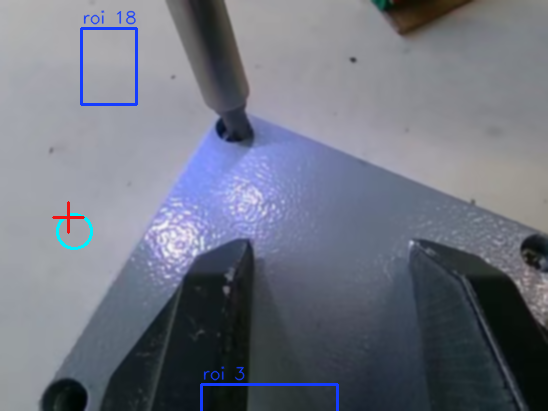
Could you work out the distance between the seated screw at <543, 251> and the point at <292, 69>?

Close to 4.6 in.

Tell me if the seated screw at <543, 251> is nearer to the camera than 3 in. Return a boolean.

False

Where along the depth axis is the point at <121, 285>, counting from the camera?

It's about 4.2 in away.

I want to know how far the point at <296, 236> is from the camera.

Roughly 4.3 in from the viewpoint.

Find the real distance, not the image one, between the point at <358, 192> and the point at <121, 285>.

My estimate is 2.0 in.

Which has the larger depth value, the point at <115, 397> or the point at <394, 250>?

I think the point at <394, 250>.

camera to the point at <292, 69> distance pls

That's 7.8 in.

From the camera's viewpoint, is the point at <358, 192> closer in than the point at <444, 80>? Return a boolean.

True

